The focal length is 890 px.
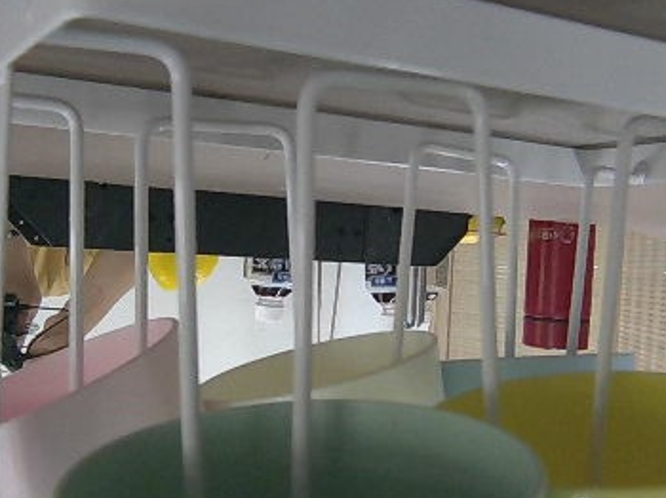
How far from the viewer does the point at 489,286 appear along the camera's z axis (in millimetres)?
191

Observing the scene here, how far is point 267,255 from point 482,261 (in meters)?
0.486

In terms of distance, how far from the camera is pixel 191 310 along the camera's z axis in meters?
0.156

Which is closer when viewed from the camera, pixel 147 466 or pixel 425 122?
pixel 147 466

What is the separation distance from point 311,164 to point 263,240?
50.3 cm

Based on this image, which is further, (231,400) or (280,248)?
(280,248)

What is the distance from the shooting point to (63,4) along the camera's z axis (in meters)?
0.123

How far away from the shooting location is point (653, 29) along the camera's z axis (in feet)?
0.552

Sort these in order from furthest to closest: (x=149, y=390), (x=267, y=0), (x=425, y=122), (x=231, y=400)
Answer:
(x=425, y=122) → (x=231, y=400) → (x=149, y=390) → (x=267, y=0)

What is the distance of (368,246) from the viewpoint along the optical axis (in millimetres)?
719

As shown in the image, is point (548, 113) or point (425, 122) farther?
point (425, 122)

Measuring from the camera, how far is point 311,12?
137 mm

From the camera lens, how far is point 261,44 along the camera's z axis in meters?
0.133

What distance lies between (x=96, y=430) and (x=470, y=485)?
0.090 m

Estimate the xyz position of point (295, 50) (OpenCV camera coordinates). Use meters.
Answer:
(-0.006, -0.030, 0.136)

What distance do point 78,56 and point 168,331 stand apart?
0.239ft

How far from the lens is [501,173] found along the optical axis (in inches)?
12.13

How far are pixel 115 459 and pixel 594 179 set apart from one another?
0.216 m

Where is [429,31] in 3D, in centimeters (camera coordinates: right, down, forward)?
(1.6, -3.6, 14.8)

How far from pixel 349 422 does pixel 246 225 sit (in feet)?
1.620

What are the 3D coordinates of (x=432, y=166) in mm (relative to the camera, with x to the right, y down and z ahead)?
(34, -28, 301)

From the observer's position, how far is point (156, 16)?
0.124m

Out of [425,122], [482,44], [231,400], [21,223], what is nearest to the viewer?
[482,44]
